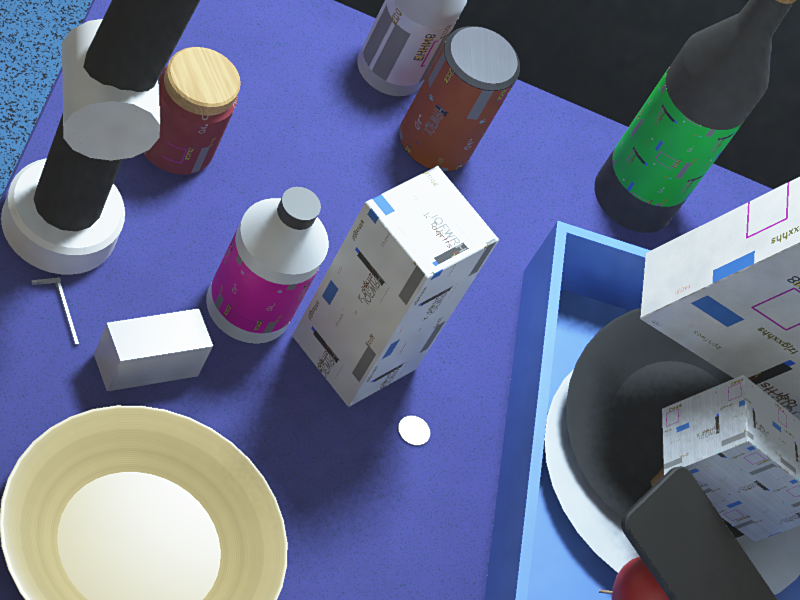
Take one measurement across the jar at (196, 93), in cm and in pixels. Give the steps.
Real span ≈ 10.5 cm
Opposite edges: (180, 173), (206, 48)
Span in the image = sqrt((206 - 180)^2 + (173 - 48)^2) = 128 px
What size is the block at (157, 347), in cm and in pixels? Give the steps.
Real span ≈ 8.7 cm
Opposite edges: (96, 358), (210, 339)
Span in the image = sqrt((210 - 96)^2 + (358 - 339)^2) = 116 px
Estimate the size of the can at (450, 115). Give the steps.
Real span ≈ 13.0 cm
Opposite edges: (423, 165), (495, 33)
Span in the image = sqrt((495 - 423)^2 + (165 - 33)^2) = 150 px
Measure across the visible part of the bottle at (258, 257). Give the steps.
Real span ≈ 6.8 cm
Opposite edges: (230, 243), (310, 283)
Span in the image = sqrt((310 - 230)^2 + (283 - 243)^2) = 89 px
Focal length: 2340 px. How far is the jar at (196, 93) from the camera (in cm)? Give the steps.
Depth = focal length * real span / span in the image = 2340 * 10.5 / 128 = 192.0 cm
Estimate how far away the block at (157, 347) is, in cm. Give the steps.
Depth = focal length * real span / span in the image = 2340 * 8.7 / 116 = 175.5 cm
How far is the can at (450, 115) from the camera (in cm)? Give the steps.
Depth = focal length * real span / span in the image = 2340 * 13.0 / 150 = 202.8 cm
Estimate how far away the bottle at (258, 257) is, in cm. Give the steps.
Depth = focal length * real span / span in the image = 2340 * 6.8 / 89 = 178.8 cm
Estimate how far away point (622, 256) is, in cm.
190.7
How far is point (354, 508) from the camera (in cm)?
177.1
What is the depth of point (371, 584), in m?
1.740
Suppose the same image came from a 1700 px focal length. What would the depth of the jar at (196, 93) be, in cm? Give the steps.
Depth = focal length * real span / span in the image = 1700 * 10.5 / 128 = 139.5 cm
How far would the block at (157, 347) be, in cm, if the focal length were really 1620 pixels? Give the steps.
Depth = focal length * real span / span in the image = 1620 * 8.7 / 116 = 121.5 cm
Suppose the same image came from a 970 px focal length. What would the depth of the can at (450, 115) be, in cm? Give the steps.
Depth = focal length * real span / span in the image = 970 * 13.0 / 150 = 84.1 cm
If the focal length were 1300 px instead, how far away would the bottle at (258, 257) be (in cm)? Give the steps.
Depth = focal length * real span / span in the image = 1300 * 6.8 / 89 = 99.3 cm
